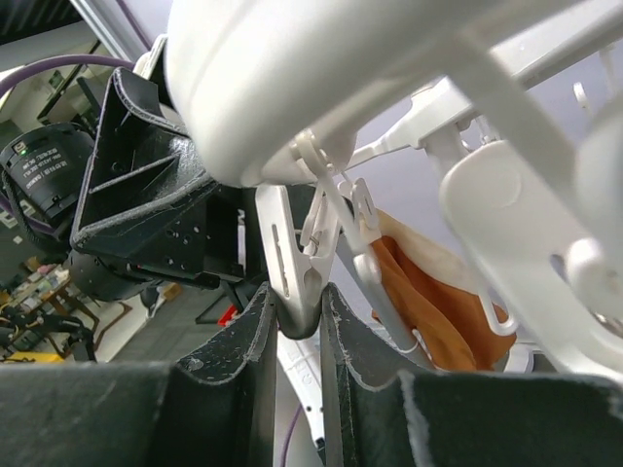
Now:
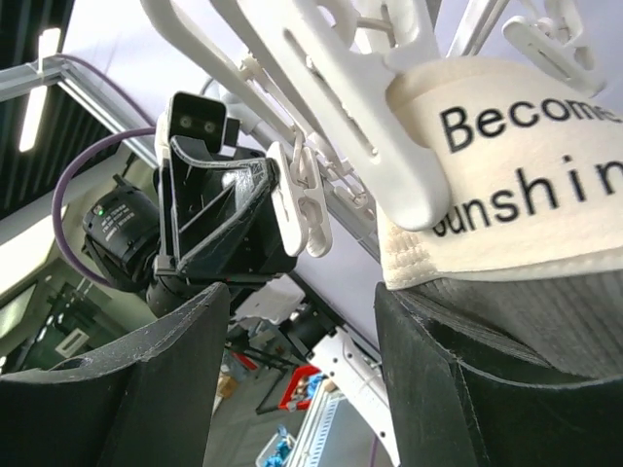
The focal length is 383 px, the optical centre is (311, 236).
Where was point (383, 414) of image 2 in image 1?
[313, 391]
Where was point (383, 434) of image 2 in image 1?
[309, 408]
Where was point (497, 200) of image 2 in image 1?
out of view
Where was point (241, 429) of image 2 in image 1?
[178, 333]
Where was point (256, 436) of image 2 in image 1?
[191, 343]
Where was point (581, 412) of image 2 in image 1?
on the gripper
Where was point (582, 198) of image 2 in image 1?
out of view
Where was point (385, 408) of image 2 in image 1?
[317, 384]
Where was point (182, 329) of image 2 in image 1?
on the gripper
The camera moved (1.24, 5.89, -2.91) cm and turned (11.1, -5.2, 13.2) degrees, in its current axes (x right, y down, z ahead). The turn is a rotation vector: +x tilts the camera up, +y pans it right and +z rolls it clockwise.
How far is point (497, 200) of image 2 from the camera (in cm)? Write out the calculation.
In image 1: out of view, so can't triangulate
Depth: about 8.5 cm
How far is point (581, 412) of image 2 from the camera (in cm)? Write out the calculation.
In image 1: it moves with the camera, so can't triangulate
Depth: about 4.2 cm
